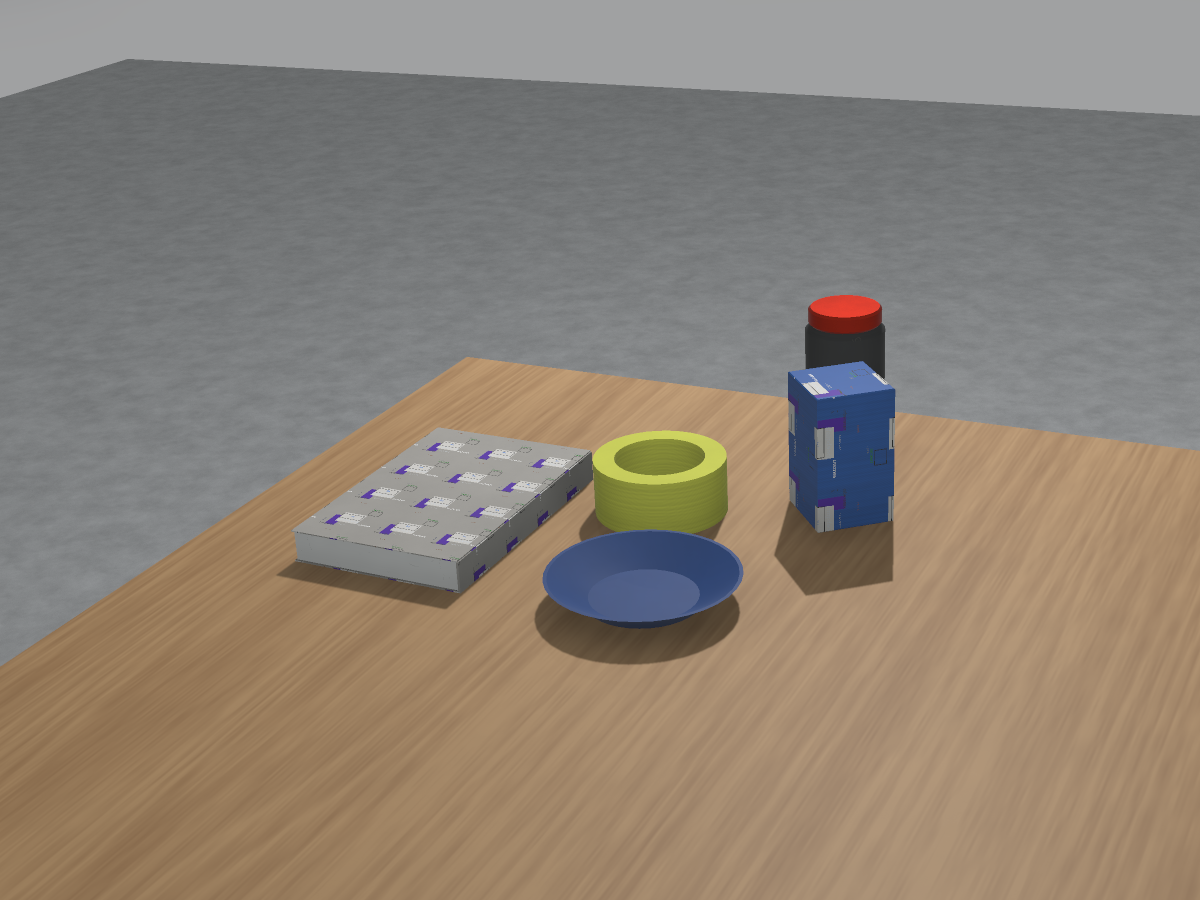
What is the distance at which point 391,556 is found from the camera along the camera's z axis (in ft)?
4.719

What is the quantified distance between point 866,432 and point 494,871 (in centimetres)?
53.2

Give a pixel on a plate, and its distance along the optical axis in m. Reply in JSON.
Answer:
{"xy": [643, 577], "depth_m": 1.418}

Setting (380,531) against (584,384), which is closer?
(380,531)

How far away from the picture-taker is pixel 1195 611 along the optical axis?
4.372 feet

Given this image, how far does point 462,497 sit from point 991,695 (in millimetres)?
486

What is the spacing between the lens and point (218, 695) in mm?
1293

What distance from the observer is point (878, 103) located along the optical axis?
604.9 centimetres

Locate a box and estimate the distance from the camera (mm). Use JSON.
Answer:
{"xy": [841, 446], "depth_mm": 1458}

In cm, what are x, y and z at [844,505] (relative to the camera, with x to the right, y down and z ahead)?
(19.8, 4.5, 147.9)

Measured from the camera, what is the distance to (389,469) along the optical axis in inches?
62.09

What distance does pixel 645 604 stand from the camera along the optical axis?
1377 millimetres

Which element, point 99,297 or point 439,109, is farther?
point 439,109

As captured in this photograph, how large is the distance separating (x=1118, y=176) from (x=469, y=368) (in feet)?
11.927

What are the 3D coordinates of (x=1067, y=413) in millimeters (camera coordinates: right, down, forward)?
(906, -71, 3545)

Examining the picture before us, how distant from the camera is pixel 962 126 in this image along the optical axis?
570.1cm

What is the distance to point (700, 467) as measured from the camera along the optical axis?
1.497 meters

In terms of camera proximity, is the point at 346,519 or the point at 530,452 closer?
the point at 346,519

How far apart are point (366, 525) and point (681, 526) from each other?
0.255 m
